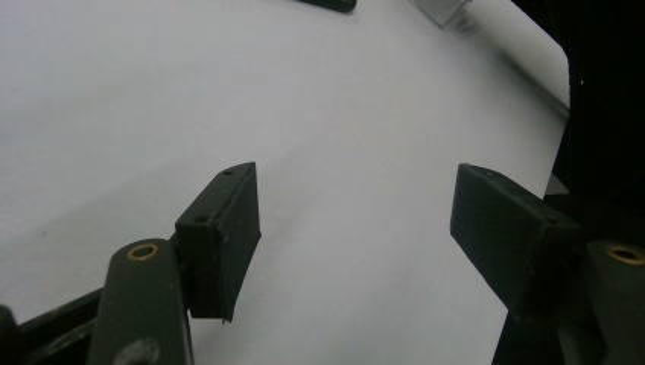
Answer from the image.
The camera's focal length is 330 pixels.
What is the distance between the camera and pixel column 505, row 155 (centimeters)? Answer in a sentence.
From the viewpoint of this photo, pixel column 505, row 155 is 27.7 centimeters away.
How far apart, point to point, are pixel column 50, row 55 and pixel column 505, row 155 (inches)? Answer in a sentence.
The actual distance between pixel column 50, row 55 and pixel column 505, row 155 is close to 12.2 inches.
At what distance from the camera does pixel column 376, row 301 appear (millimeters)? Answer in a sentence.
From where the picture was taken, pixel column 376, row 301 is about 164 millimeters away.
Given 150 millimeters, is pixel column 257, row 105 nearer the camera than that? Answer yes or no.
no
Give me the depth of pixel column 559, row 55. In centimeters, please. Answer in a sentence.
The distance between the lens and pixel column 559, row 55 is 44.2 centimeters.
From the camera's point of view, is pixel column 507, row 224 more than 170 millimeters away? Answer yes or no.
no
